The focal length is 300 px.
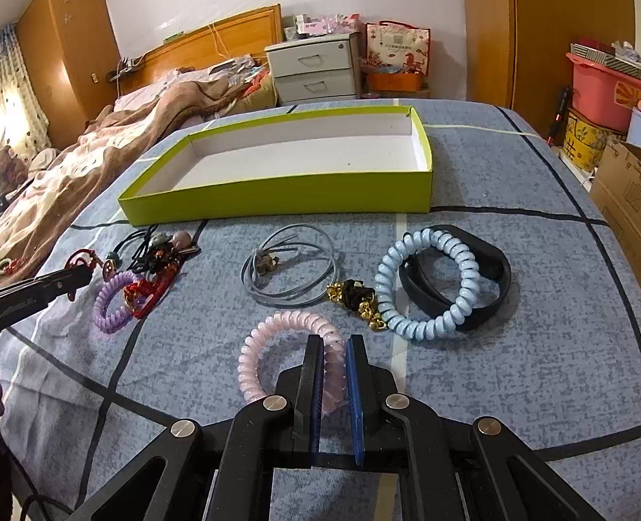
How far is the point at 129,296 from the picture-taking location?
0.17 meters

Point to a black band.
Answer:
(490,273)

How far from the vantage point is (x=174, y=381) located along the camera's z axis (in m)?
0.13

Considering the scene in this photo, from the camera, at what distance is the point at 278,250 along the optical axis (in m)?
0.19

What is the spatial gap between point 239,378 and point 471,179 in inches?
8.73

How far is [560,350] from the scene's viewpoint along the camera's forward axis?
0.11m

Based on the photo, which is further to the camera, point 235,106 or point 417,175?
point 235,106

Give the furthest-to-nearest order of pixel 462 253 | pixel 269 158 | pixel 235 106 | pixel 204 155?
pixel 235 106
pixel 204 155
pixel 269 158
pixel 462 253

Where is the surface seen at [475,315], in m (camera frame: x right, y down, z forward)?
(0.073, 0.026, 0.125)

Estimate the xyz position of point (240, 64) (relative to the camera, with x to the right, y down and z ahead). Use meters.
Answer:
(-0.446, -1.080, 1.340)

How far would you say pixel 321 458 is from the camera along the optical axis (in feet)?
0.33

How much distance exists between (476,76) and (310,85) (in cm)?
82.9

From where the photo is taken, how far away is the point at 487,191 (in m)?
0.20

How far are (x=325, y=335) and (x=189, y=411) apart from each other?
78 mm

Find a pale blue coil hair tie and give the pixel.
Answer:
(425, 283)

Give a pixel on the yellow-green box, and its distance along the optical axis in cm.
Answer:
(285,197), 20.3 cm

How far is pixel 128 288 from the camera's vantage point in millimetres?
169

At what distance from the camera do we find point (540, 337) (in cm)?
11.6

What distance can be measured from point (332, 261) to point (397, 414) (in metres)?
0.12

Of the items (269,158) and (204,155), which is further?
(204,155)

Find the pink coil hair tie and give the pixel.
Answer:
[281,346]
